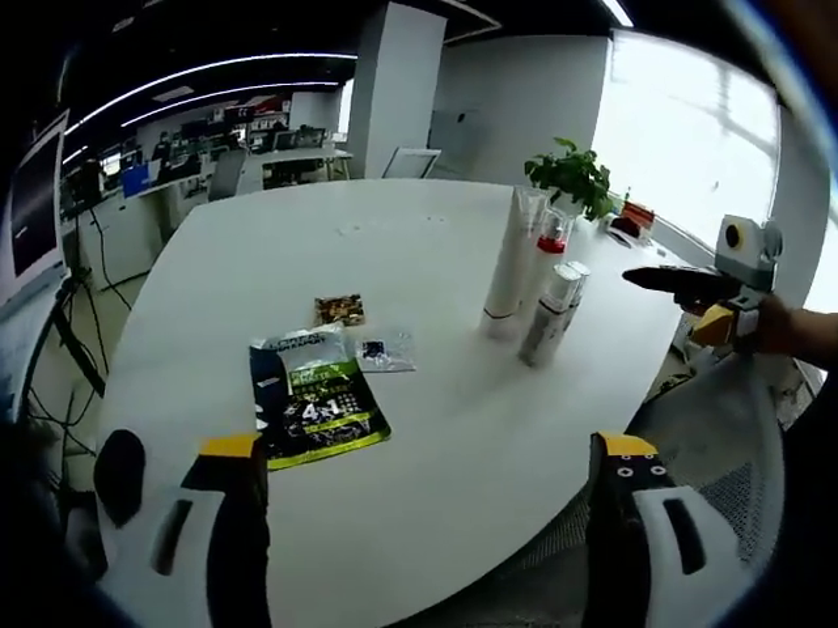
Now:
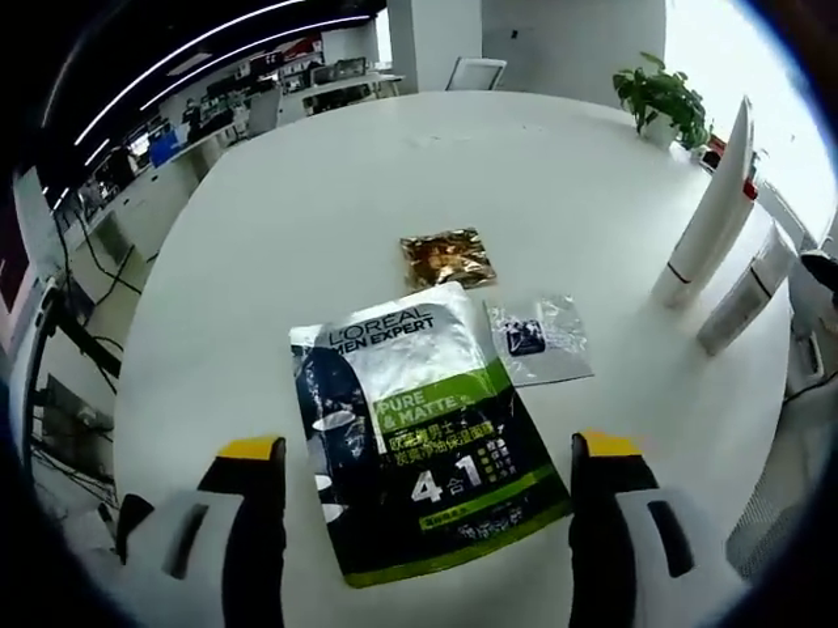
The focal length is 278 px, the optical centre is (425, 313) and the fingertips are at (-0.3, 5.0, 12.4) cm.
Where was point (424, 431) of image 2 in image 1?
[312, 387]
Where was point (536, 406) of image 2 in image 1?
[373, 381]
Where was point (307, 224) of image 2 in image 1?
[259, 282]
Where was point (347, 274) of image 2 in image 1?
[283, 314]
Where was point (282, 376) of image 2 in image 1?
[240, 360]
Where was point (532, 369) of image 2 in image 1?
[374, 364]
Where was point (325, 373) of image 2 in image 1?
[266, 360]
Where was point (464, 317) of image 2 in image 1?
[341, 339]
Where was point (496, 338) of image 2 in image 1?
[357, 349]
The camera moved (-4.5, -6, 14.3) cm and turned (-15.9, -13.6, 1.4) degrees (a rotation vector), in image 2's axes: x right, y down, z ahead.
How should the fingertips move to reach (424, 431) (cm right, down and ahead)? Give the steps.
In image 1: (312, 387)
Lens distortion: small
Corrected for the turn = (312, 387) rotated by (15.9, 13.6, -1.4) degrees = (387, 308)
Parallax in y = 308 - 431 = -123 px
Pixels from centre = 308 - 313 = -5 px
Depth = (focal length * move down - pixels from centre * move ahead) / parallax = (278 * (-6) - (-5) * 14.3) / (-123) = (-1668 - (-71.5)) / (-123) = -1596.5 / (-123) = 13.0 cm
Right of the camera: about -0.1 cm
Down from the camera: about 5.9 cm
From the fingertips = (right, down, depth) - fingertips = (-0.1, 5.9, 13.0) - (-0.3, 5.0, 12.4) = (0.2, 0.9, 0.6) cm
Is that point where the fingertips would close? maybe
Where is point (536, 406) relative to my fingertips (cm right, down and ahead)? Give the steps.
In image 1: (373, 381)
Lens distortion: small
Corrected for the turn = (373, 381) rotated by (15.9, 13.6, -1.4) degrees = (441, 302)
Parallax in y = 302 - 406 = -104 px
Pixels from centre = 302 - 313 = -11 px
Depth = (focal length * move down - pixels from centre * move ahead) / parallax = (278 * (-6) - (-11) * 14.3) / (-104) = (-1668 - (-157.3)) / (-104) = -1510.7 / (-104) = 14.5 cm
Right of the camera: about 6.4 cm
Down from the camera: about 5.3 cm
From the fingertips = (right, down, depth) - fingertips = (6.4, 5.3, 14.5) - (-0.3, 5.0, 12.4) = (6.7, 0.3, 2.1) cm
Is that point where the fingertips would close? no
